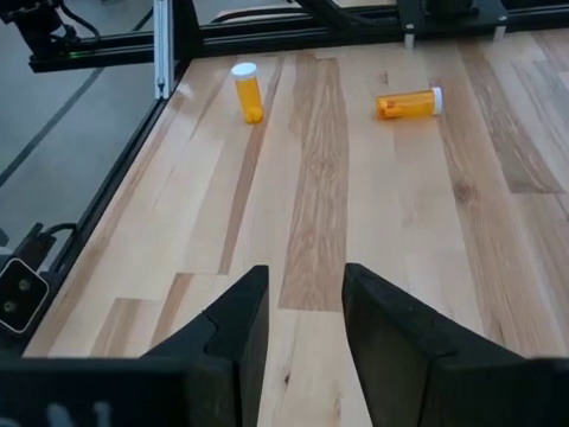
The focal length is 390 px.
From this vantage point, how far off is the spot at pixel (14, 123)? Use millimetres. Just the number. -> 2181
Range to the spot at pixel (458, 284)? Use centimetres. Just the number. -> 27.2
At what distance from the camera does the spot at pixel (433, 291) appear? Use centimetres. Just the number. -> 27.0
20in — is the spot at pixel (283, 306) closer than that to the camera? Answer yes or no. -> yes
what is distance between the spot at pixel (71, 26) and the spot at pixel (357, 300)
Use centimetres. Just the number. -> 73.8
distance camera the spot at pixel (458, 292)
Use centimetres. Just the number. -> 26.7
